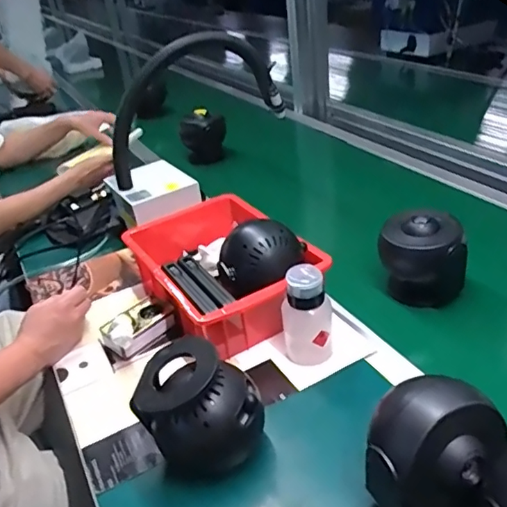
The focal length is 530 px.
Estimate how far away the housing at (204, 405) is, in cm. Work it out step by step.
Edge pixels: (161, 348), (240, 464)
Real size ≈ 14.4 cm
Size in pixels = sqrt((240 - 161)^2 + (464 - 348)^2) = 140 px
Depth = focal length * real size / size in pixels = 530 * 14.4 / 140 = 54.5 cm
